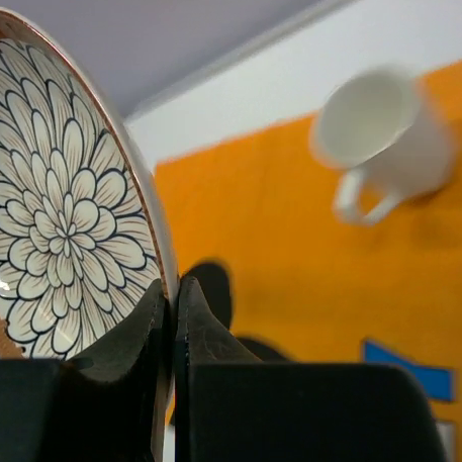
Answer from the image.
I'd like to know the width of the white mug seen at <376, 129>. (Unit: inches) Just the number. 3
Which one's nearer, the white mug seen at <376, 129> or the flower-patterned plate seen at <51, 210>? flower-patterned plate
